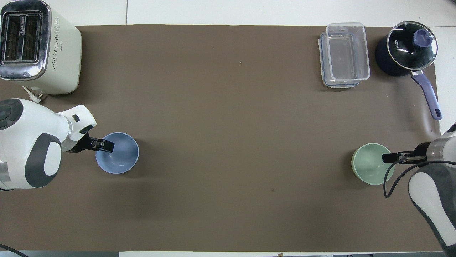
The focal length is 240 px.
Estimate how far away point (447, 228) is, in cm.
41.2
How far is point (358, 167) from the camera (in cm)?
83.0
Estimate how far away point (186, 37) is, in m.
0.90
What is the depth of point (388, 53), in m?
0.82
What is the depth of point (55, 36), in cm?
74.1
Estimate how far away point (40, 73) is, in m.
0.71
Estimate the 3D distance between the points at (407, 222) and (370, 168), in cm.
20.9
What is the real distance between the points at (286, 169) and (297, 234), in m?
0.22
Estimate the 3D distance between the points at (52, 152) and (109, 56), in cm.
49.7
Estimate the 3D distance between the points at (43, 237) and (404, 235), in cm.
120.2
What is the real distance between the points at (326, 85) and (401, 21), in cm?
38.2
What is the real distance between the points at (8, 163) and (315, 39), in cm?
93.5
